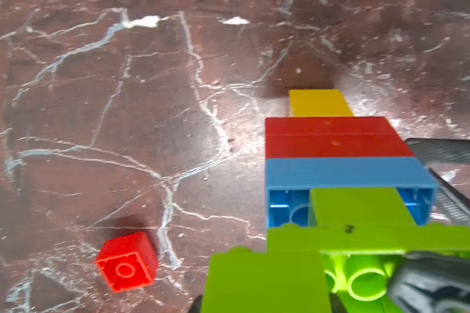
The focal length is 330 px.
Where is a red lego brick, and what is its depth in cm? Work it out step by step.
Position in the image: (128, 264)
Endpoints: (119, 237), (134, 288)
Span in pixels = sqrt((134 - 119)**2 + (288 - 237)**2) = 53 px
Real span ~ 3.8 cm
Depth = focal length * real span / span in pixels = 330 * 3.8 / 53 = 23.7 cm
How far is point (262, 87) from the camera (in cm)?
21.0
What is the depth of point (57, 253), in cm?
25.8
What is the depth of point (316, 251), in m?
0.093
